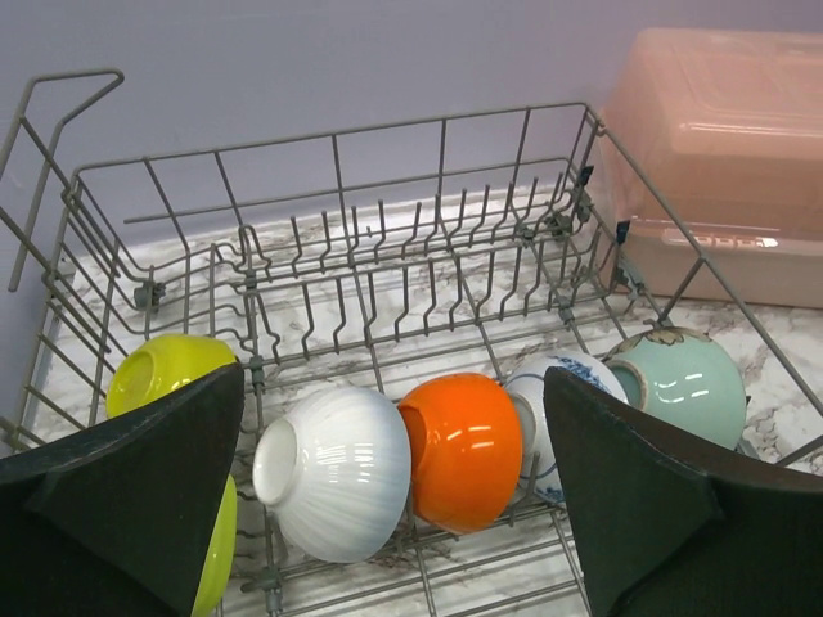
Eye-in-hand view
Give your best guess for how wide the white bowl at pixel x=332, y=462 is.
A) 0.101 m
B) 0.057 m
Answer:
A)
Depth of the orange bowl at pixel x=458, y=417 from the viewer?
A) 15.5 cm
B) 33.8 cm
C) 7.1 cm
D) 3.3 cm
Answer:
B)
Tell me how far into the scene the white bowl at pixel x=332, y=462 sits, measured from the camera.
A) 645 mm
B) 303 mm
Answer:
B)
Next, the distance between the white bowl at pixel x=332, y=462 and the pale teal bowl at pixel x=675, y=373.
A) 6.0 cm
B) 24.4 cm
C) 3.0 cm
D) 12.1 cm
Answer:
B)
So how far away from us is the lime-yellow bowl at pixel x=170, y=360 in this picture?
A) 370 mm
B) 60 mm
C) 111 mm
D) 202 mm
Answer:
A)
